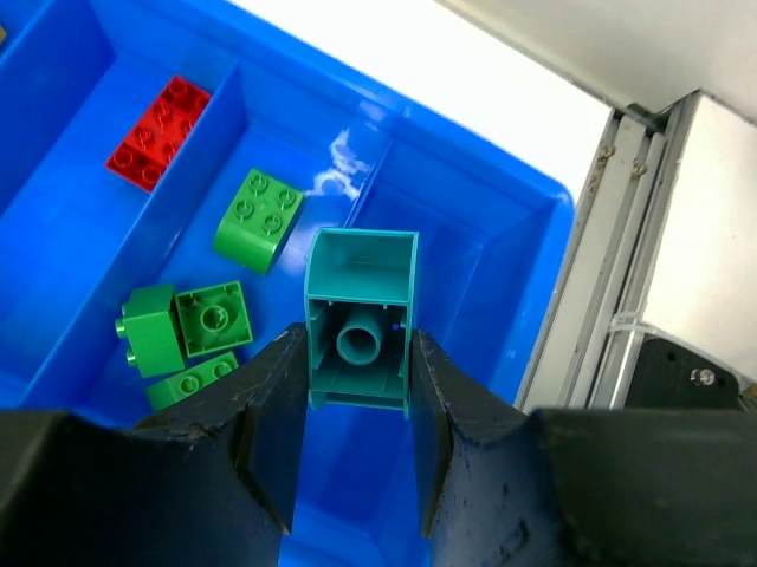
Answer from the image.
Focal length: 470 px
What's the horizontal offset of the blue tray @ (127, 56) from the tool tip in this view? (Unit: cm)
left by 13.6 centimeters
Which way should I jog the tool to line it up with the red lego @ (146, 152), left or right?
left
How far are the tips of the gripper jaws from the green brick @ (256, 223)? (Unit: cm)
12.0 centimeters
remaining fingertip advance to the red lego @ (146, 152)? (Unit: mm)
119 millimeters
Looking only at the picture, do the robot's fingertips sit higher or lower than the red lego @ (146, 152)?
lower
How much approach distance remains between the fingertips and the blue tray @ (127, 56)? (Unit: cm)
17.9 centimeters
